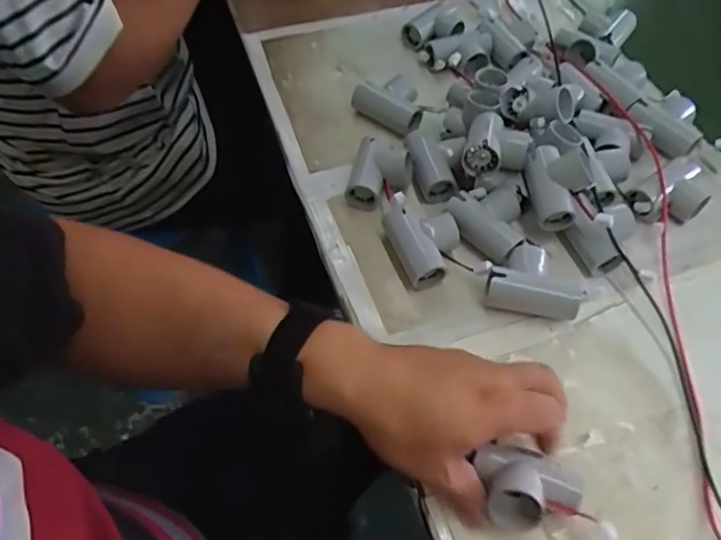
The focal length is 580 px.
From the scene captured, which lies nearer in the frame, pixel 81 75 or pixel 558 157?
pixel 558 157

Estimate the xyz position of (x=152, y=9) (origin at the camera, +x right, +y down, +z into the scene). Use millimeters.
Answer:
(-259, -324, 723)

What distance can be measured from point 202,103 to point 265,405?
62.7cm

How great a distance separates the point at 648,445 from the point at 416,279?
217mm

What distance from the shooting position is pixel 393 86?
63.4 cm

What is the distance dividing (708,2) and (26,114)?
4.299ft

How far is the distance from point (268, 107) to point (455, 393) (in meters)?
0.471

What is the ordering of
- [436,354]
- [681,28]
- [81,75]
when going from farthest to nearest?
1. [681,28]
2. [81,75]
3. [436,354]

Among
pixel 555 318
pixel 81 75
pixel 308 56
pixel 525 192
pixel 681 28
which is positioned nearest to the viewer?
pixel 555 318

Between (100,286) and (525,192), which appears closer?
(100,286)

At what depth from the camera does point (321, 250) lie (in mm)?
530

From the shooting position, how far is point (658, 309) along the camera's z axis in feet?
1.657

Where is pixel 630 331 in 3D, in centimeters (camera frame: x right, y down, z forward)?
(23.0, 5.2, 49.5)

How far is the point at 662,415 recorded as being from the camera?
0.448m

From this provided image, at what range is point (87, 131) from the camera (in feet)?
2.367

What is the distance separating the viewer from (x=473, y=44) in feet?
2.211

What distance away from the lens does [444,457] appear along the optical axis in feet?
1.169

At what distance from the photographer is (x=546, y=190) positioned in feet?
1.741

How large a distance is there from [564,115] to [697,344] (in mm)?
250

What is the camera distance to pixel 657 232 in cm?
53.8

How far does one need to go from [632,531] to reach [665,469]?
0.055 meters

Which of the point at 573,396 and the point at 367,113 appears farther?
the point at 367,113

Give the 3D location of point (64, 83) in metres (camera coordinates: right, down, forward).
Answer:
(-0.309, -0.195, 0.607)
